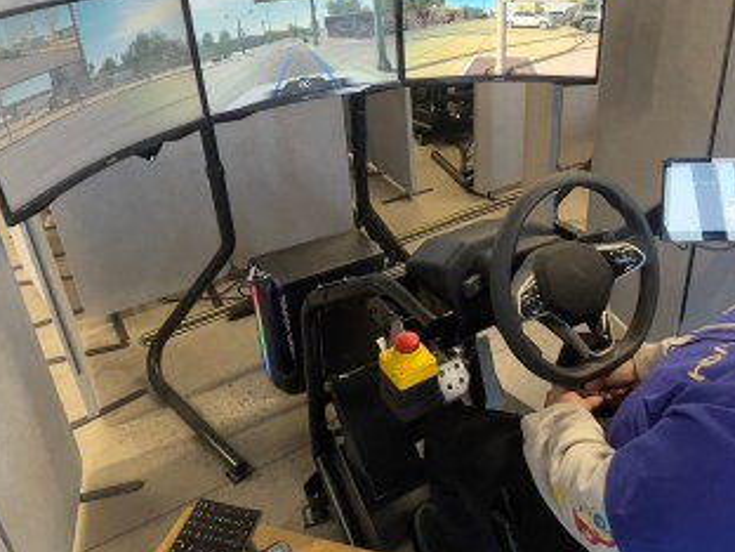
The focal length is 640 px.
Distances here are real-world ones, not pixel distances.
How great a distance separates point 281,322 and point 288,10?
0.98 metres

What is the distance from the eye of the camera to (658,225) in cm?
137

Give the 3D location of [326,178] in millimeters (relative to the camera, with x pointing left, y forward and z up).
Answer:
(168, 2826, 440)

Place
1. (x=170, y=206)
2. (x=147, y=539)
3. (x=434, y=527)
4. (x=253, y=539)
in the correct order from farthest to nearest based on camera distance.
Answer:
(x=170, y=206) → (x=147, y=539) → (x=434, y=527) → (x=253, y=539)

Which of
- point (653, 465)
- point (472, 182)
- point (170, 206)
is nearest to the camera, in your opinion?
point (653, 465)

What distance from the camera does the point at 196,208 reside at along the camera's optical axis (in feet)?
8.77

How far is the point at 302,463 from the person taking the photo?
1964 millimetres

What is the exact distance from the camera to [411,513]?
1.56 metres

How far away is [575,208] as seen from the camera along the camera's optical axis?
3.03 m

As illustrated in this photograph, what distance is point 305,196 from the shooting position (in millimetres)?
2857

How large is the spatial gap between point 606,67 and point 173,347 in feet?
6.17

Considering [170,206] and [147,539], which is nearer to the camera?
[147,539]

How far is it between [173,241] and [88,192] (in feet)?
1.23

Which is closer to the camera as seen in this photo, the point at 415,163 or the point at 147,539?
the point at 147,539

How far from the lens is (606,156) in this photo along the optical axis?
218 cm

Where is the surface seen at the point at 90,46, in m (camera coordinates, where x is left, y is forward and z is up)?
(0.65, 1.57, 0.56)

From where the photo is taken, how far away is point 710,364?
788mm

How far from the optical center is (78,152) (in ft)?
5.24

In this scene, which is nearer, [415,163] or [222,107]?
[222,107]

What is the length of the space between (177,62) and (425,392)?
4.05 feet

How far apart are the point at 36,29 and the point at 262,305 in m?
0.80

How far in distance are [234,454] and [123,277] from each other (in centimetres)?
102

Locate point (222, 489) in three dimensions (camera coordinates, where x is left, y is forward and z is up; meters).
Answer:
(0.40, 1.92, -0.60)
